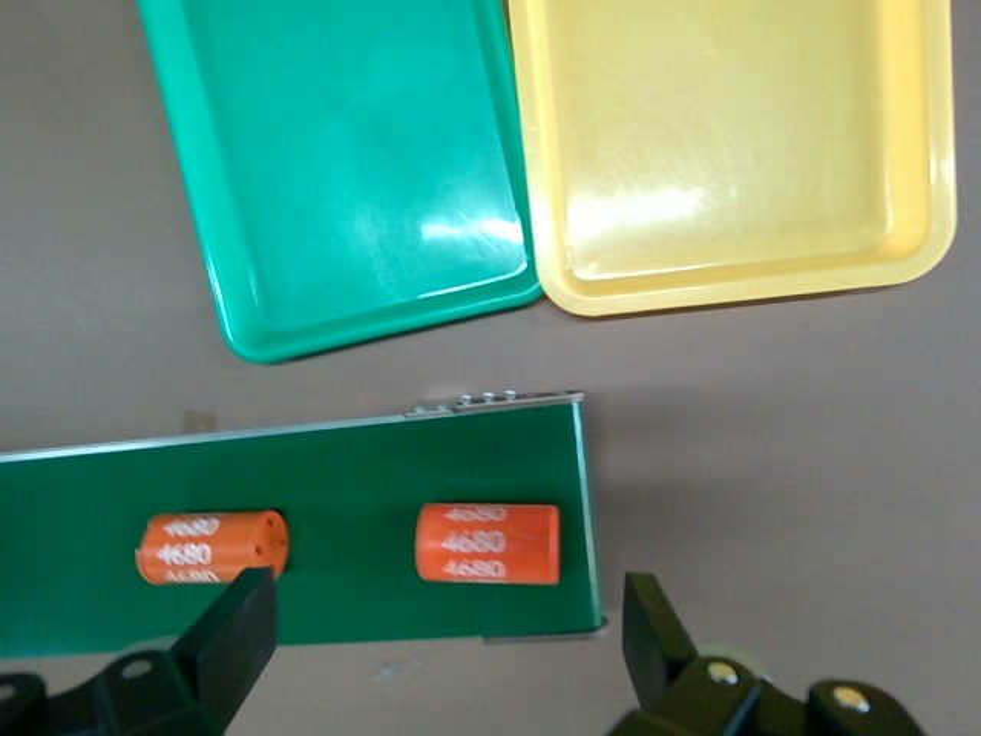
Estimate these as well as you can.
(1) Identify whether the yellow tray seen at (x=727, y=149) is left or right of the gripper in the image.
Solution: right
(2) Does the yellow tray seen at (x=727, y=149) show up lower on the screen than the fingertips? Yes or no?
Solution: No
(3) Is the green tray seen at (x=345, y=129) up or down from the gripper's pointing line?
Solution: up
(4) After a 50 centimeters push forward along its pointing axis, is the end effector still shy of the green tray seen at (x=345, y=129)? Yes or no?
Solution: No
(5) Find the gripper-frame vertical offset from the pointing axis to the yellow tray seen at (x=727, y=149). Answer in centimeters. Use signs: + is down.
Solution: -18.2
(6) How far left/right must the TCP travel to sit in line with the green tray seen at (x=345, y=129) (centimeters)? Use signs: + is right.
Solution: -9.6
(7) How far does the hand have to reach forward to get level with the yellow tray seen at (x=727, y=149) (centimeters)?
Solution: 26.2
